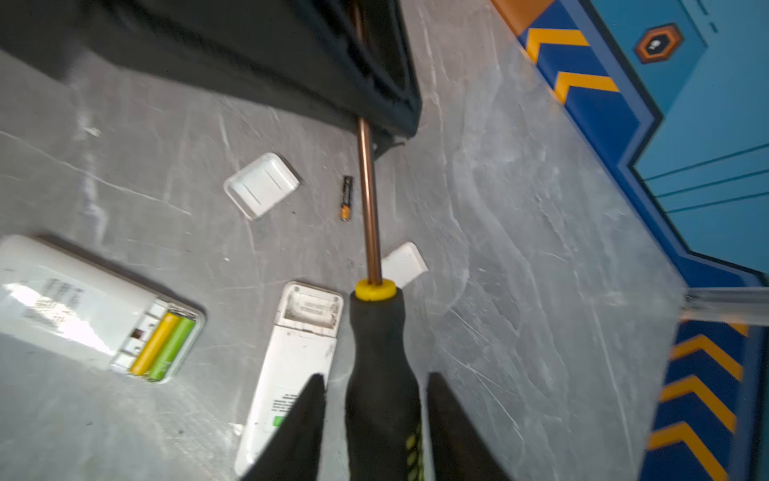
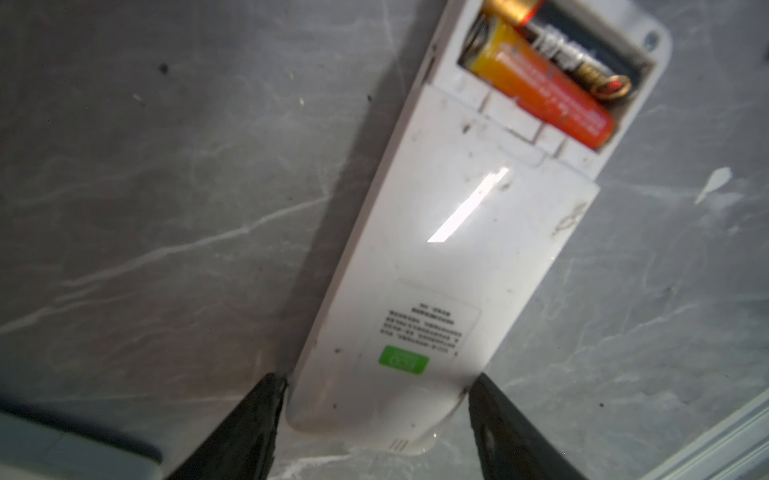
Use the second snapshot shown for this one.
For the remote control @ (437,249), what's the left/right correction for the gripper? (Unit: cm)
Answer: 1.7cm to the right
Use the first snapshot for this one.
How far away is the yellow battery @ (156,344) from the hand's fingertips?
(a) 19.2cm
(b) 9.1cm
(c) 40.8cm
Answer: a
